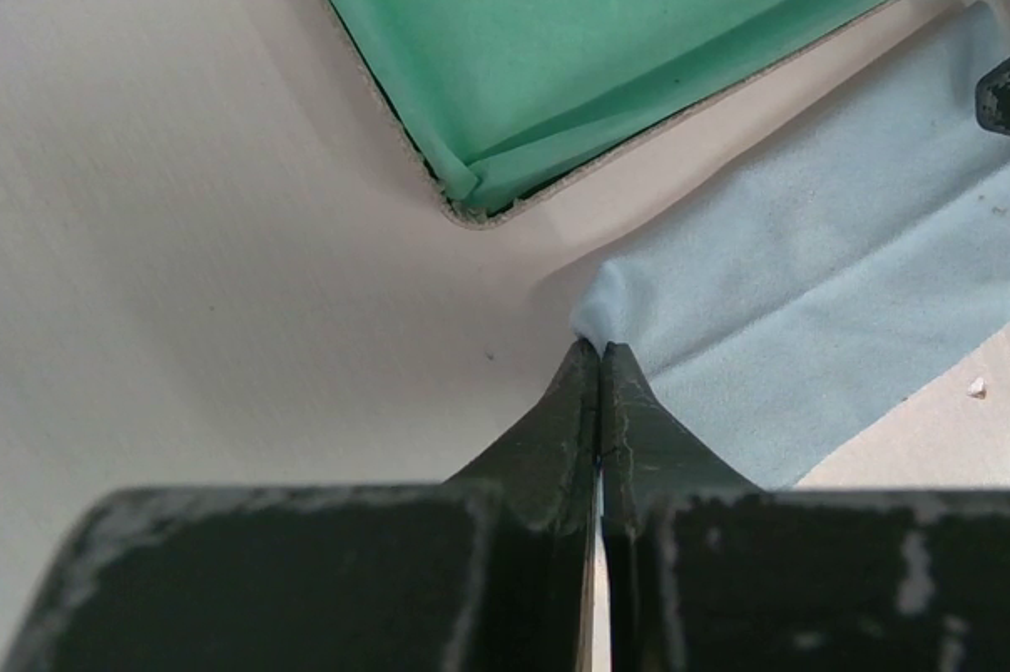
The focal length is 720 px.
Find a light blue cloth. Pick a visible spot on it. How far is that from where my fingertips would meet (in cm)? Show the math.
Where the fingertips would meet: at (600, 361), depth ≈ 14.9 cm
Light blue cloth: at (853, 254), depth ≈ 16.4 cm
Ahead = object depth − fingertip depth = 16.4 − 14.9 = 1.5 cm
Right of the fingertips ≈ 5.7 cm
Down from the fingertips ≈ -2.2 cm
Straight-line distance = √(ahead² + right² + down²) = √(1.5² + 5.7² + (-2.2)²) = 6.3 cm
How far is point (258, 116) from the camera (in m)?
0.137
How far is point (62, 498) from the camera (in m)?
0.135
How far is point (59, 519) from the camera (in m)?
0.135
